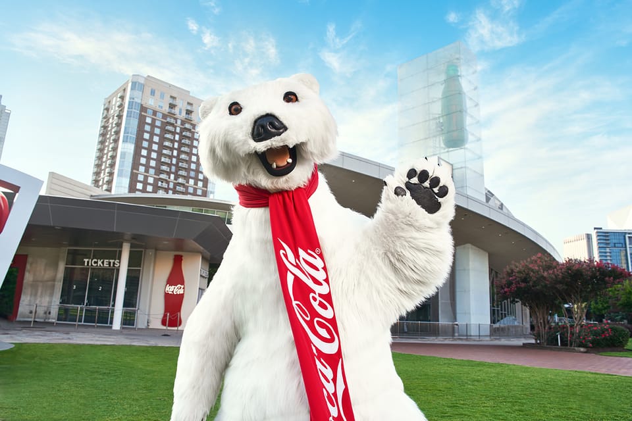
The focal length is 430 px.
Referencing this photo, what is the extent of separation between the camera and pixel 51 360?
295 inches

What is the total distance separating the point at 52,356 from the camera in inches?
316

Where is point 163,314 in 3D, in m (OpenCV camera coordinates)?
(-6.51, 4.46, 18.19)

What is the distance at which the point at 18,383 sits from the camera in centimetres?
559

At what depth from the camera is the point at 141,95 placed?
6712 cm

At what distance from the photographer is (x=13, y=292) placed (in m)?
18.8

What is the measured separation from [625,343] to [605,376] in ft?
31.5

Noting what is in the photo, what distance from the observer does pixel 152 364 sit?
7723 millimetres

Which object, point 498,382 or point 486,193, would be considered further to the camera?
point 486,193

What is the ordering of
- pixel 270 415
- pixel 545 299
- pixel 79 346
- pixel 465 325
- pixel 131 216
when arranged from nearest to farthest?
pixel 270 415
pixel 79 346
pixel 131 216
pixel 545 299
pixel 465 325

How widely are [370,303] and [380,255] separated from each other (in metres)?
0.17

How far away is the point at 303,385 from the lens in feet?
4.66

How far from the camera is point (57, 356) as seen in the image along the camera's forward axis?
26.2 feet

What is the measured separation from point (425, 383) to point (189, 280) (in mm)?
13718

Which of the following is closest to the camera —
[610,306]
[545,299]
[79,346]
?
[79,346]

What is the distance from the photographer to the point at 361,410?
1415 millimetres

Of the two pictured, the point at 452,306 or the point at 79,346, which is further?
the point at 452,306

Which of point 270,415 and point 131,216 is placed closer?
point 270,415

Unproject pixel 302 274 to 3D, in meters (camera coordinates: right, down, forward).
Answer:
(-0.05, 0.22, 1.47)

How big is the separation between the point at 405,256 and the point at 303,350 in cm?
47

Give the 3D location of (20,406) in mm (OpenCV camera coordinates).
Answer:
(-3068, 2042, 4426)

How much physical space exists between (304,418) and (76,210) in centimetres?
1441

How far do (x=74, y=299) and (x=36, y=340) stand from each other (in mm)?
9451
